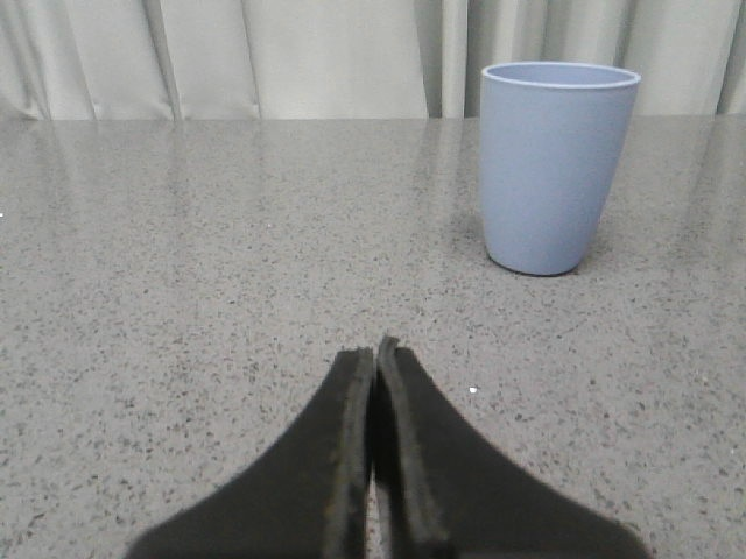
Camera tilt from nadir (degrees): 61°
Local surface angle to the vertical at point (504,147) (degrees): 10°
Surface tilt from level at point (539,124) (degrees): 81°
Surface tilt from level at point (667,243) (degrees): 0°
